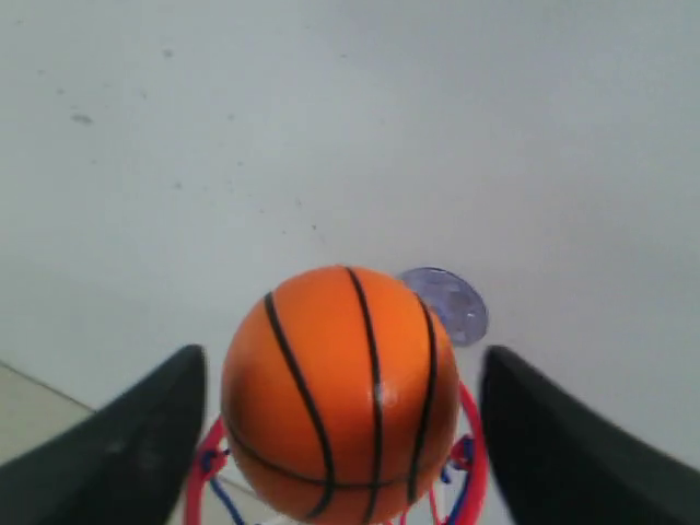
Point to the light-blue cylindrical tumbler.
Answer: This image doesn't seem to have a light-blue cylindrical tumbler in it.
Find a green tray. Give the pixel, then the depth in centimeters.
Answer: I don't see any green tray in this image.
Find the bluish suction cup. Give the pixel, then the depth in centimeters.
Answer: column 451, row 303, 21.8 centimetres
